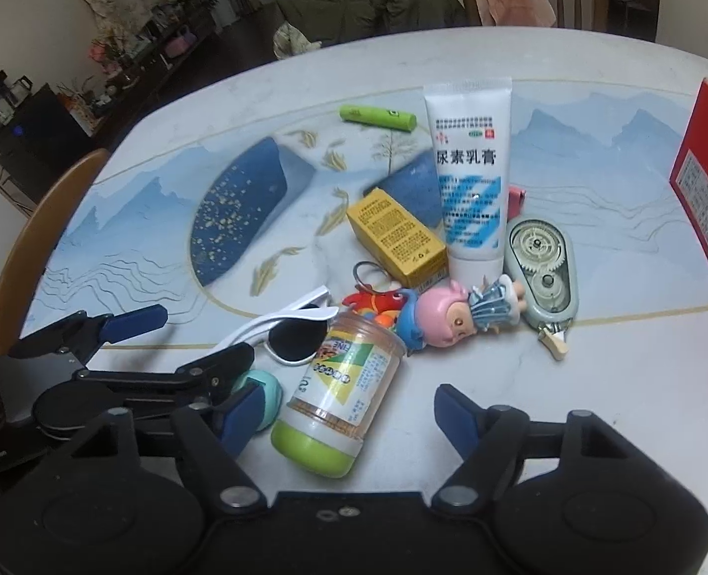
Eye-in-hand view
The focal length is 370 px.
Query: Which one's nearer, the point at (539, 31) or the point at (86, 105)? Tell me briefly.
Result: Closer: the point at (539, 31)
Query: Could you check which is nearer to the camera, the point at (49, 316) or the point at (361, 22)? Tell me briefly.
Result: I'd say the point at (49, 316).
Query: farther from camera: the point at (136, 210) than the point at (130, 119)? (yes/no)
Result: no
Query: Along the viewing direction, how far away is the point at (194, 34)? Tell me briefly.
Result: Roughly 115.5 in.
